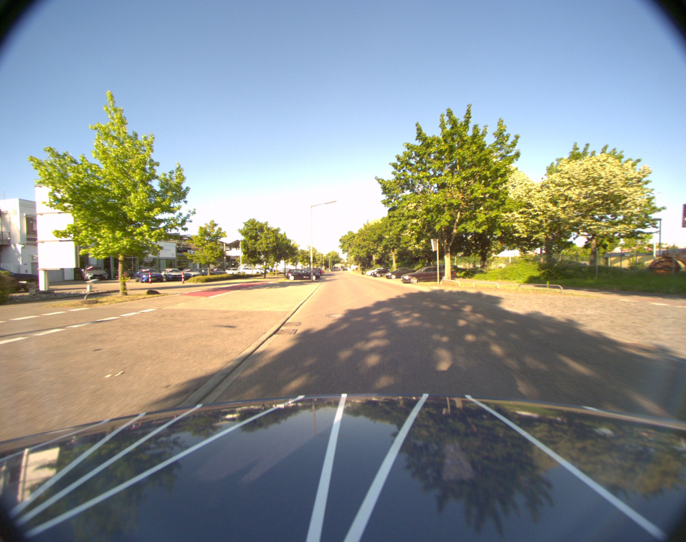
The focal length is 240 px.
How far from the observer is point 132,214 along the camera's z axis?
10.3 m

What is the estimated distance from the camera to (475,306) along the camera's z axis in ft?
34.2

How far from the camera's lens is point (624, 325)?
642cm

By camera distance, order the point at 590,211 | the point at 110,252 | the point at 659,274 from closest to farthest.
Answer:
the point at 110,252 < the point at 659,274 < the point at 590,211

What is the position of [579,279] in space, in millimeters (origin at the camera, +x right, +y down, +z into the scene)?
(15738, 415, 16143)

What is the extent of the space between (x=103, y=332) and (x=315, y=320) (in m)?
5.36

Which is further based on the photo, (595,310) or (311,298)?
(311,298)

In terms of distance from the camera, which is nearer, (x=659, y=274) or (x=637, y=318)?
(x=637, y=318)

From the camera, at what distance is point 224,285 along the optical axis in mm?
21333

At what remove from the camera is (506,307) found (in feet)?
31.5

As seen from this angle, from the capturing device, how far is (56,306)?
990 cm

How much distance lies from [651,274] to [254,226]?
118ft

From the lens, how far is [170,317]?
781 centimetres

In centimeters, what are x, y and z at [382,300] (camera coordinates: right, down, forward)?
(195, 134, 1216)

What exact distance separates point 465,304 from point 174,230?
15194mm

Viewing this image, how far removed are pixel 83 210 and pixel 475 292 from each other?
18953 mm

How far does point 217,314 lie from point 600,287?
61.6 feet

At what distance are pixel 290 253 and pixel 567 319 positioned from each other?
3764 cm

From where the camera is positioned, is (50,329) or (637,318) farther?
(637,318)

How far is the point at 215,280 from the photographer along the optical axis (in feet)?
86.0

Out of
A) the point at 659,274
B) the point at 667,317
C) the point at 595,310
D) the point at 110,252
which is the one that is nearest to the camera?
the point at 667,317

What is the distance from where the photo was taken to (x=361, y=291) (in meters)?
16.5

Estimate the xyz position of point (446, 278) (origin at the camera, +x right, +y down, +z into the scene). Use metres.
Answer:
(8.00, 0.40, 18.93)
